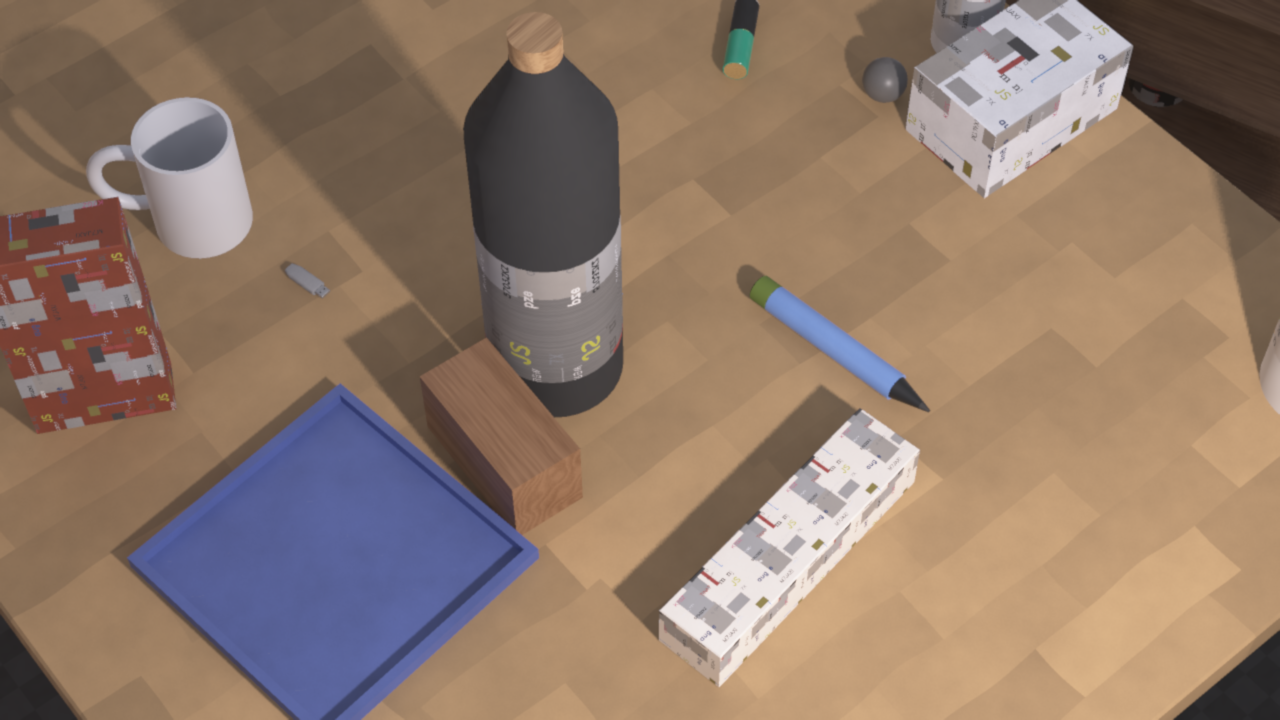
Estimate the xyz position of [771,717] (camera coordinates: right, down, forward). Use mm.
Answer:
(77, 210, 1303)

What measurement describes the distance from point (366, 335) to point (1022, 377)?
0.429 metres

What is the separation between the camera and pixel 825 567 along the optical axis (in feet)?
4.414

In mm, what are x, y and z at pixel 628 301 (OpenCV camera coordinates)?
(-8, -39, 1475)

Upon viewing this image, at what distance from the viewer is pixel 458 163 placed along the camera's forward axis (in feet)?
5.064

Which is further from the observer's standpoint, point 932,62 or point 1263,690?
point 1263,690

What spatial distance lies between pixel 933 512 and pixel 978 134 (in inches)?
10.63

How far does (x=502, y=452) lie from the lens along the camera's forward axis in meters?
1.340

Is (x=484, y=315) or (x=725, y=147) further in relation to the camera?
(x=725, y=147)

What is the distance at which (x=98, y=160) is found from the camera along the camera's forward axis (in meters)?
1.455

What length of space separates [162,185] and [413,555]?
0.978 feet

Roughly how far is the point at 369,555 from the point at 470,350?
14.1 centimetres

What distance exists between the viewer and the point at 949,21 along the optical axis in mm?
1564

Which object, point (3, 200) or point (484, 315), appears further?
point (3, 200)

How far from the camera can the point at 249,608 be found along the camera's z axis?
4.404 feet

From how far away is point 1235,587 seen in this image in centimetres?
135.0

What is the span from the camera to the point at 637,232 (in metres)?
1.508

